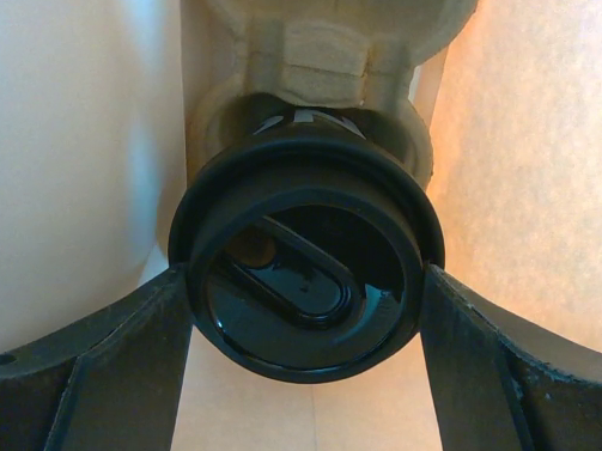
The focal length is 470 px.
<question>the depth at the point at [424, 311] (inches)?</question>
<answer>5.3 in.</answer>
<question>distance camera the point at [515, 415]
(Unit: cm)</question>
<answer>7.5 cm.</answer>
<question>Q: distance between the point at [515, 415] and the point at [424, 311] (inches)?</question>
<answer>2.4 in.</answer>
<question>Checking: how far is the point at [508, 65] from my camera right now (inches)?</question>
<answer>6.4 in.</answer>
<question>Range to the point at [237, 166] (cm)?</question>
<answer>13.5 cm.</answer>
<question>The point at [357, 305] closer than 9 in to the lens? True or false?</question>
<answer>True.</answer>
